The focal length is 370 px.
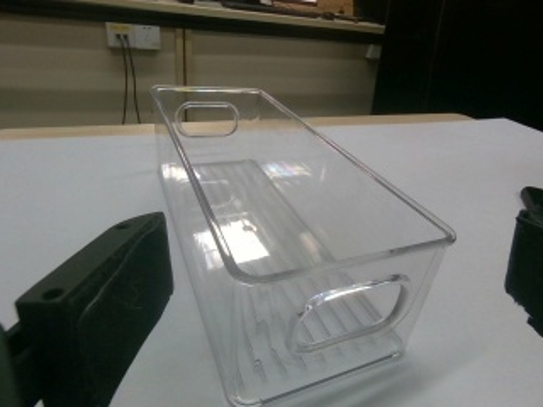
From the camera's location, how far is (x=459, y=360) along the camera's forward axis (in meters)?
0.186

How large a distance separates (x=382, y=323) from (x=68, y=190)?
0.265 meters

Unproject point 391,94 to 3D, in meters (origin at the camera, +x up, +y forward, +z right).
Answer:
(0.455, 1.491, 0.498)

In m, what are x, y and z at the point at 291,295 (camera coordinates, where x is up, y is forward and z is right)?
(-0.032, 0.129, 0.007)

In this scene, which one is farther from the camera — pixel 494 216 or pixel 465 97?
pixel 465 97

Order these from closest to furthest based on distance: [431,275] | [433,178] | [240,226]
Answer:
[431,275] → [240,226] → [433,178]

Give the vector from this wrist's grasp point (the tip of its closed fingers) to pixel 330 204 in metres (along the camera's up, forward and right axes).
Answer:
(0.007, 0.134, 0.021)

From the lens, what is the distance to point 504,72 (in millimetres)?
1188

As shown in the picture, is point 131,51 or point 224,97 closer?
point 224,97

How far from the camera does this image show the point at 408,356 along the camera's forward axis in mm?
186

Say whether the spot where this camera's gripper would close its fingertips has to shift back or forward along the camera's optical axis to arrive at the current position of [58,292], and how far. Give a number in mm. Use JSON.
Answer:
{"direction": "back", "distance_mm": 51}

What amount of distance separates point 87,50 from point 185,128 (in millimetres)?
1161

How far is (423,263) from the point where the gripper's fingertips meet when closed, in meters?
0.059

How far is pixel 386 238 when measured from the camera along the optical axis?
0.640ft

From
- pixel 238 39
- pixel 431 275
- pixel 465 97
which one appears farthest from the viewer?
pixel 238 39

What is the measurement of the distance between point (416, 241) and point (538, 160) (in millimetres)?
435

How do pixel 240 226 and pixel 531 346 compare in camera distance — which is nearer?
pixel 531 346

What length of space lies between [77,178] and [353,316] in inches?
10.09

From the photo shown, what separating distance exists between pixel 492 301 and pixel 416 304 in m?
0.103

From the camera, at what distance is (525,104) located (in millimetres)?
1130

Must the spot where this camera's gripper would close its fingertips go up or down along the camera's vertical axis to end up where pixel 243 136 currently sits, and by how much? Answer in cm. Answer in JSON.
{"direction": "up", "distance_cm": 7.3}

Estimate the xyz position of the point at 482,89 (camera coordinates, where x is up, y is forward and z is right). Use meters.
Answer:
(0.418, 1.277, 0.771)

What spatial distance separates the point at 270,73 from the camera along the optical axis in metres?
1.652

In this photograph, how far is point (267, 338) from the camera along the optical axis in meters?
0.140

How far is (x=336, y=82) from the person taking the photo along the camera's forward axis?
1.829m

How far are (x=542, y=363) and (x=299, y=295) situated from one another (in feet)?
0.516

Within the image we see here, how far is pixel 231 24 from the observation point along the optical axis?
1.114 m
